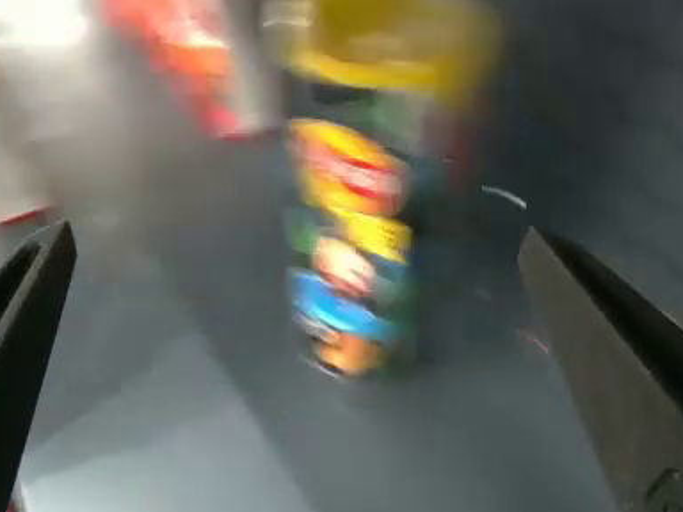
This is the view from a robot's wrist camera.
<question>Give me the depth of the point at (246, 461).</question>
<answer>319 millimetres</answer>
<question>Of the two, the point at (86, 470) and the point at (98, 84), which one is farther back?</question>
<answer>the point at (98, 84)</answer>
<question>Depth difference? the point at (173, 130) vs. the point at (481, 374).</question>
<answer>130 millimetres</answer>
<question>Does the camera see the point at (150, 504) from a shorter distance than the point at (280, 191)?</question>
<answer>yes</answer>
